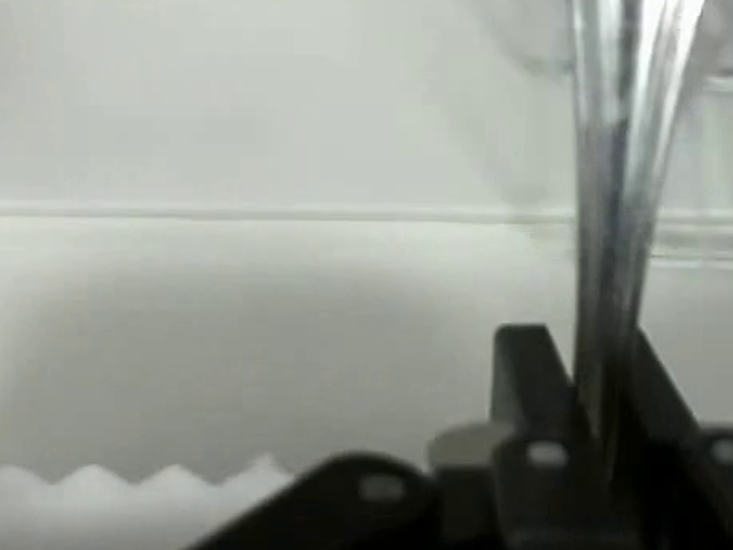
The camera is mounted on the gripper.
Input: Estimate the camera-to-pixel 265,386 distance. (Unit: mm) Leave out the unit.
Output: 517
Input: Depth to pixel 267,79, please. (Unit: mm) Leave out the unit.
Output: 573
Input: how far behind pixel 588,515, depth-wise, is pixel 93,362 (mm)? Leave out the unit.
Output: 398
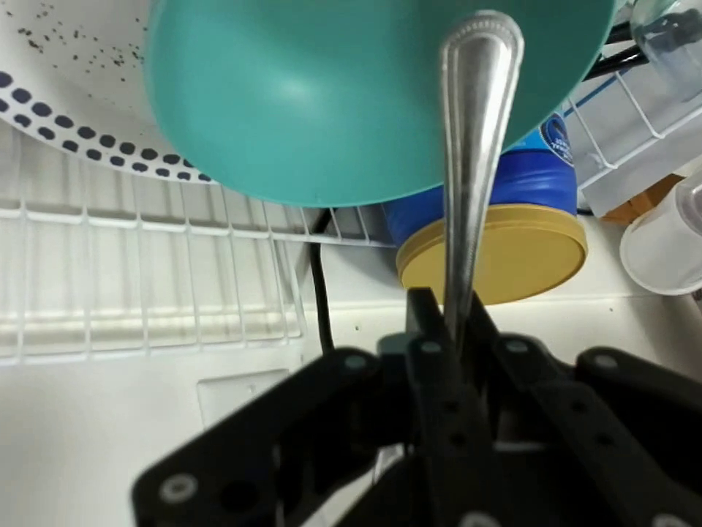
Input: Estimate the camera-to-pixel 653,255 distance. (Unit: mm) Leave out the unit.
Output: 527
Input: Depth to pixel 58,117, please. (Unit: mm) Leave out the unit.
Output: 270
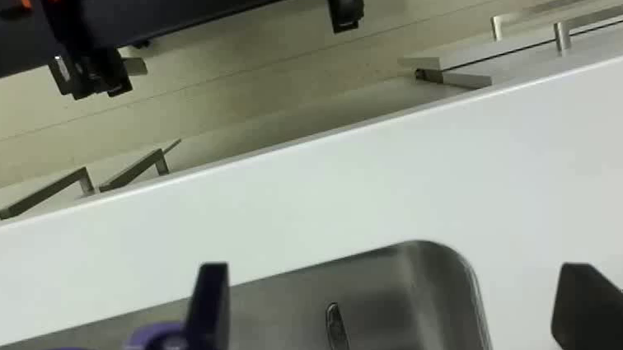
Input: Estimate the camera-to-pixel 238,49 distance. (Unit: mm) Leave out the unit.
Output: 1126
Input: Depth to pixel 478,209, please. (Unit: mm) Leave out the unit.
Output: 490
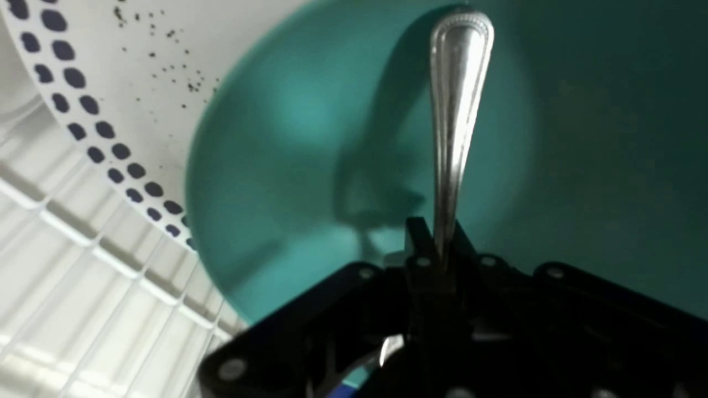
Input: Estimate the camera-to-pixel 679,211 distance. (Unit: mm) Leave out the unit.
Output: 131
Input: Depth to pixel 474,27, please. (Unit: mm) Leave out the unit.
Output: 117
